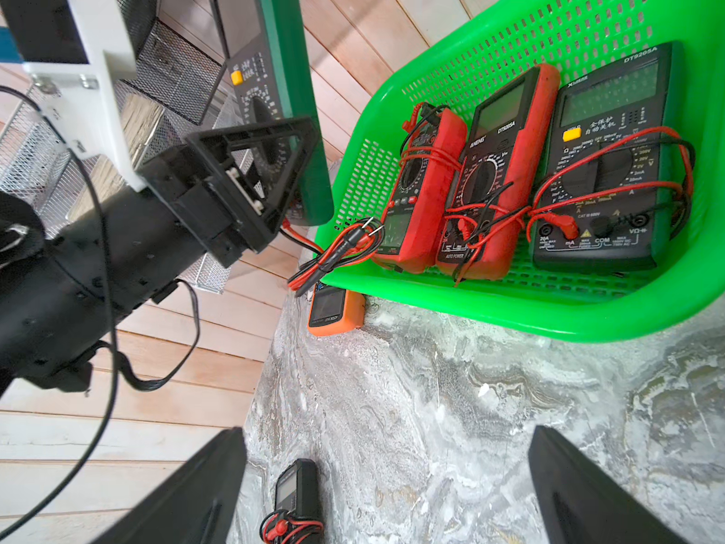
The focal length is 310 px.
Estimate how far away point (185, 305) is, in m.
0.597
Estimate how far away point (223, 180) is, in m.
0.163
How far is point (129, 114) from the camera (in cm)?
45.3
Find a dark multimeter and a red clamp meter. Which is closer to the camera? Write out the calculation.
Dark multimeter: at (623, 100), depth ~ 23.0 cm
Red clamp meter: at (510, 123), depth ~ 28.2 cm
Depths: 23.0 < 28.2
Closer to the camera: dark multimeter
